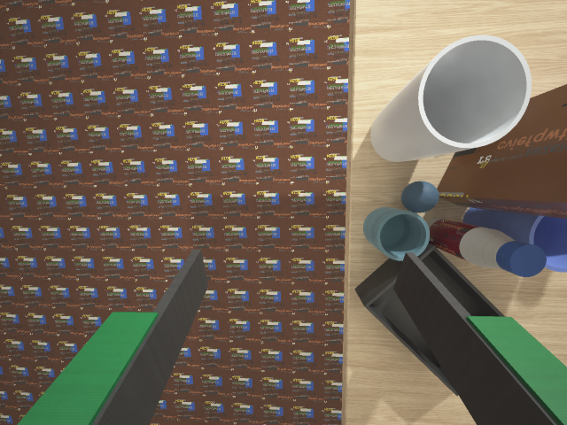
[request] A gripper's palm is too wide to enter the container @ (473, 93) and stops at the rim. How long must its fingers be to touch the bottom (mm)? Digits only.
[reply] 121
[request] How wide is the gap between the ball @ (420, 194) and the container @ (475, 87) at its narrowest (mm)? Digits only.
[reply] 29
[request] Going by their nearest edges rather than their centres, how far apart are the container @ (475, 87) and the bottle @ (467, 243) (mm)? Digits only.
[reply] 89
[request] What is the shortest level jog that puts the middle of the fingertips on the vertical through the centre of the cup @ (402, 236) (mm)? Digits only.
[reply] 129
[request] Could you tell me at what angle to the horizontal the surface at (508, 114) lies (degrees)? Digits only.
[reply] 90
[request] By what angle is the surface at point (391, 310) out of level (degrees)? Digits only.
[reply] 0
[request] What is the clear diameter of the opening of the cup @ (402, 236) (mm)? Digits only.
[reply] 54
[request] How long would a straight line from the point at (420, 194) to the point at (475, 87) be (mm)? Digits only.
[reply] 117
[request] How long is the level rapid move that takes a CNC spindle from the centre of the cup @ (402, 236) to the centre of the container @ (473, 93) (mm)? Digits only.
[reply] 136
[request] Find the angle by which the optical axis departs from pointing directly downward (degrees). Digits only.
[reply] 8
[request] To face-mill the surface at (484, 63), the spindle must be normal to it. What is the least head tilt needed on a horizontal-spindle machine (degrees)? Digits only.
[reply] 0
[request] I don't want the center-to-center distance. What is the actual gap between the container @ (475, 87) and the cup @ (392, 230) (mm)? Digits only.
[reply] 62
